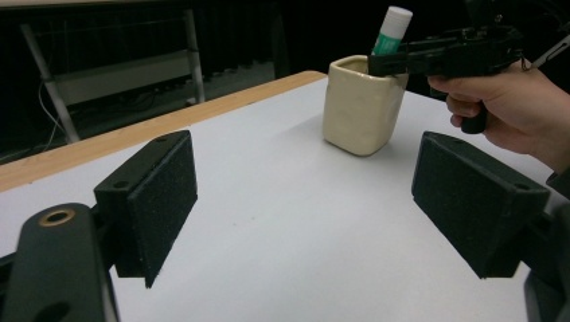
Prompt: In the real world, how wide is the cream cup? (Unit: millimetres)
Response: 93

